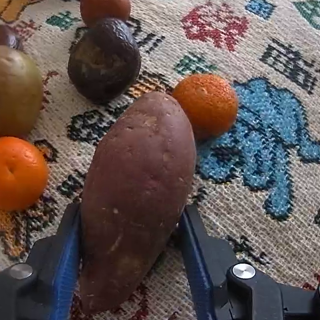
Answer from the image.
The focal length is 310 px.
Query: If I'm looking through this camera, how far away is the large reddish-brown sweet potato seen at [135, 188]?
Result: 3.9 inches
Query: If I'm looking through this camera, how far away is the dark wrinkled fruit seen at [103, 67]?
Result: 5.7 inches
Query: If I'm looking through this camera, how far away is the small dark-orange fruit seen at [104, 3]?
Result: 6.8 inches
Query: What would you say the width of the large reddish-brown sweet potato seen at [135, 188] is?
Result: 1.4 inches
